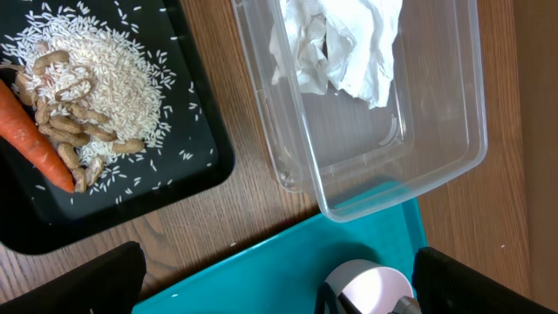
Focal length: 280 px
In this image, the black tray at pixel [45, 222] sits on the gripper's left.
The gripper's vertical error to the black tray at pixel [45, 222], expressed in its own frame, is 8.9 centimetres down.
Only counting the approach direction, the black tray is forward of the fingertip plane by 12.6 centimetres.
